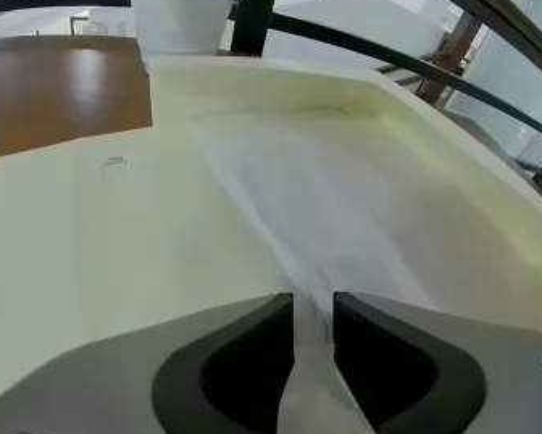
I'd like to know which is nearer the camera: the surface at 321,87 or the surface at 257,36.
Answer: The surface at 321,87
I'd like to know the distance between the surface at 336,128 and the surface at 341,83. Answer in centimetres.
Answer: 4 centimetres
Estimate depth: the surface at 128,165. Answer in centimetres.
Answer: 15 centimetres
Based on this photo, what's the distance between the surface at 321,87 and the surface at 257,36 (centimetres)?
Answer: 28 centimetres
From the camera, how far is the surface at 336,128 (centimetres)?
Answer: 19 centimetres
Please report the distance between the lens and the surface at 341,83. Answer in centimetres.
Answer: 18 centimetres
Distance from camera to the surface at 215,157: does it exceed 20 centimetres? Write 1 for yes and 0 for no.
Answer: 0
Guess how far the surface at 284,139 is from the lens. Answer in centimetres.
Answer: 18 centimetres
